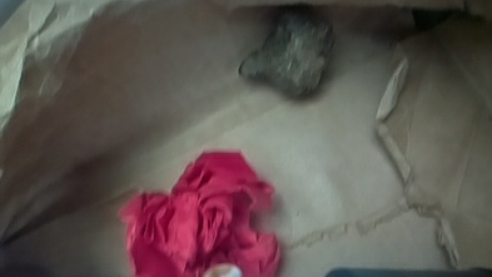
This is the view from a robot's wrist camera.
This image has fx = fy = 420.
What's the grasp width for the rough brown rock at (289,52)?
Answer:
3.0 centimetres
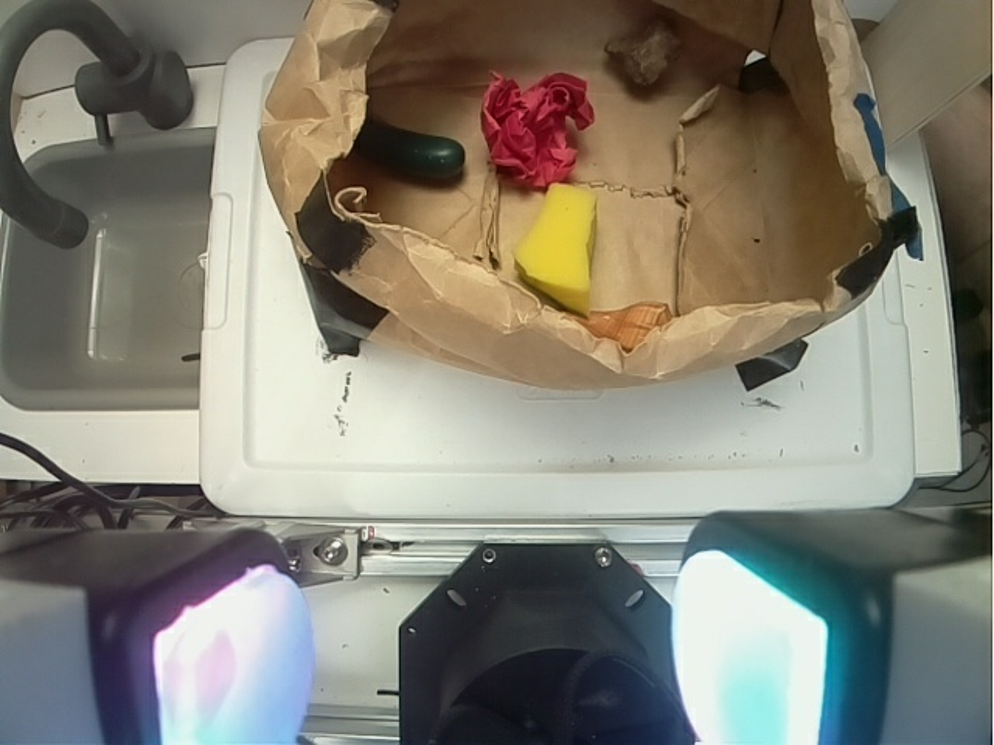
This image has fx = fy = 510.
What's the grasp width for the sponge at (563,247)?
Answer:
3.7 centimetres
